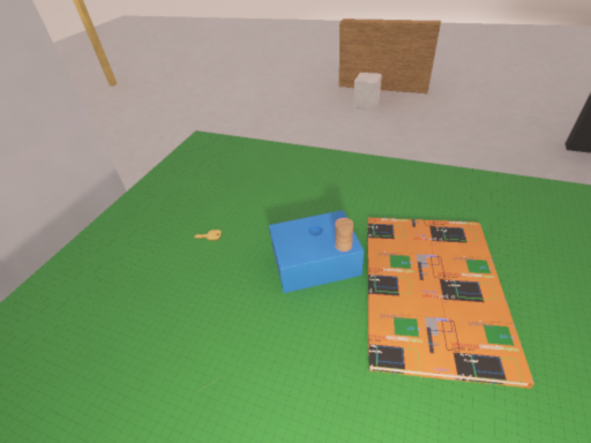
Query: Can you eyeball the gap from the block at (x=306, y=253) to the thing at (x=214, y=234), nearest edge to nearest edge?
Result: about 0.080 m
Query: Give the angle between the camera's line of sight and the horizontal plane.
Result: about 43°
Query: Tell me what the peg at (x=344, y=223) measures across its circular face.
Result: about 0.020 m
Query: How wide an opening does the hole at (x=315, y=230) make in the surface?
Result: about 0.017 m
